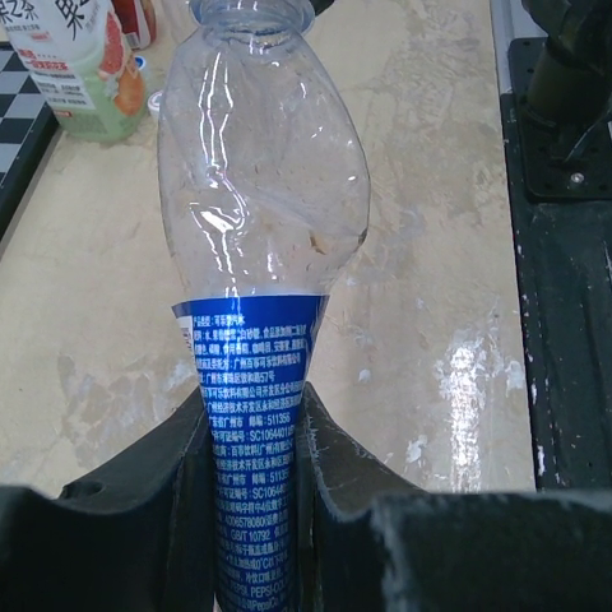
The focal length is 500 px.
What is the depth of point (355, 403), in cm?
33.5
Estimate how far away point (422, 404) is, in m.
0.33
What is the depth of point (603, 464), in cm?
29.5
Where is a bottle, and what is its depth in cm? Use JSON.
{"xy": [69, 43], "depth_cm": 39.3}
